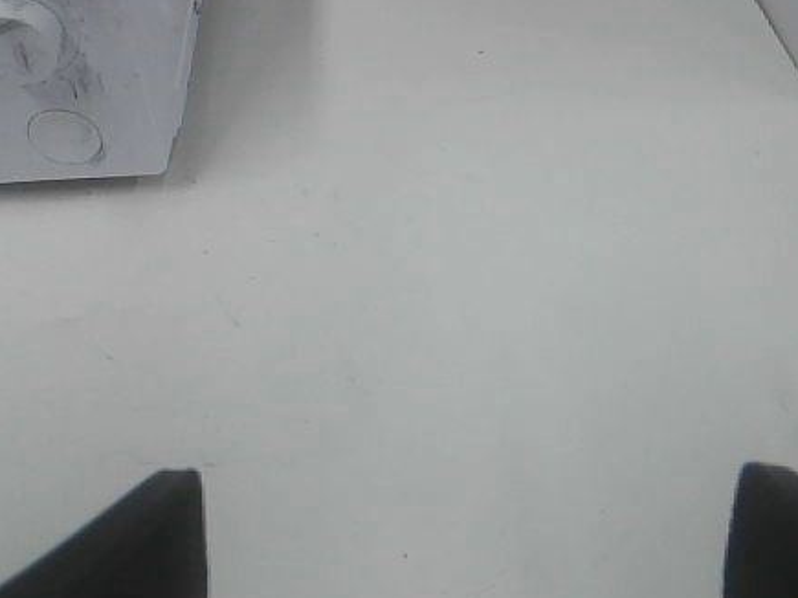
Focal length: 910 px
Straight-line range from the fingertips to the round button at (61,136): 430 millimetres.
